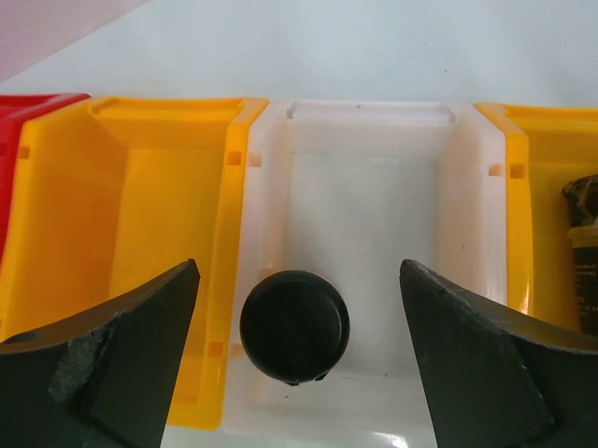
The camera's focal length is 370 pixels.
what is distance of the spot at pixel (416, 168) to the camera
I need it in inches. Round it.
9 inches
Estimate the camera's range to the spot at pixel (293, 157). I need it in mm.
247 millimeters
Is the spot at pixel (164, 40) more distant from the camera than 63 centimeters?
No
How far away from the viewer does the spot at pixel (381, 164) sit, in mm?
242 millimeters
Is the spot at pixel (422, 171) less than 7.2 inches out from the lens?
No
